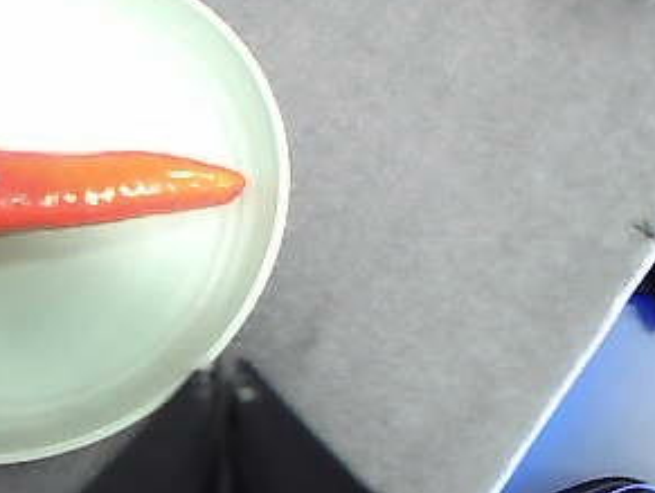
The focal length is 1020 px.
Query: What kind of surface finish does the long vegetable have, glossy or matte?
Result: Glossy, with bright highlights
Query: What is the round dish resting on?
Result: A grey surface
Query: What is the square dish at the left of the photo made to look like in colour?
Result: The dish is round, not square; it's pale green
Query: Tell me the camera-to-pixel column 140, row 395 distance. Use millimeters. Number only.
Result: 344
